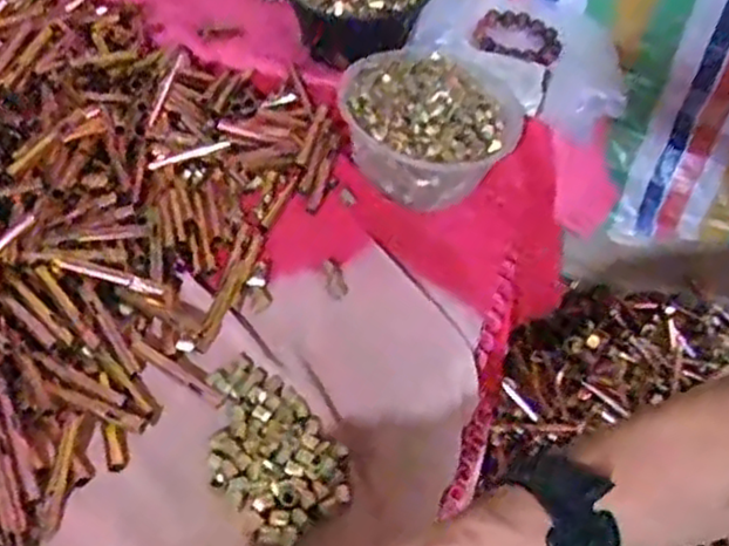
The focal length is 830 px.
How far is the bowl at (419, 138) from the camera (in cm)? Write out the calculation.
Edge pixels: (341, 117), (524, 117)
Actual span ≈ 16.5 cm
Apparent span = 524 - 341 = 183 px
Depth = focal length × actual span / apparent span = 830 × 16.5 / 183 = 74.8 cm
